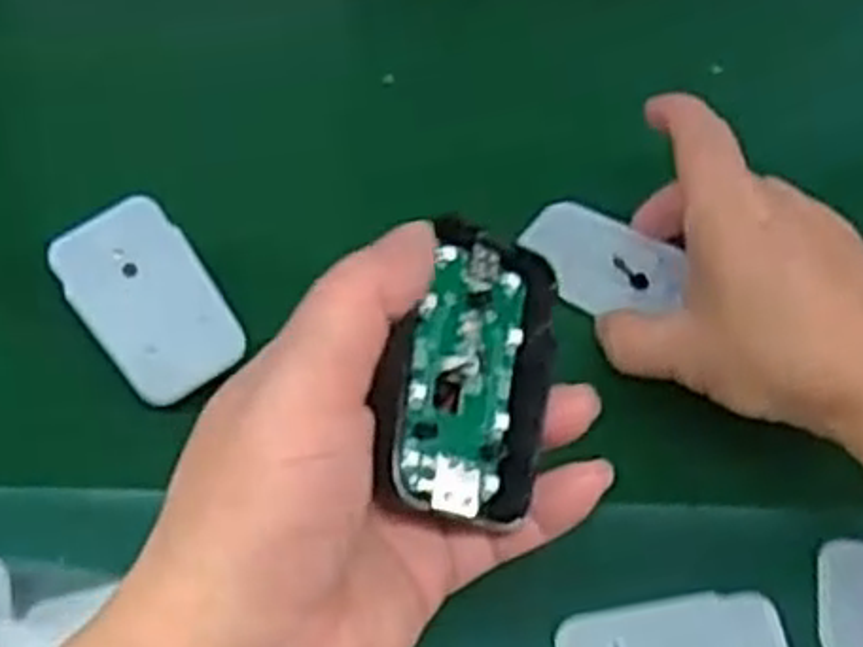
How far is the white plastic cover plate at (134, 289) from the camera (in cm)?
42.9
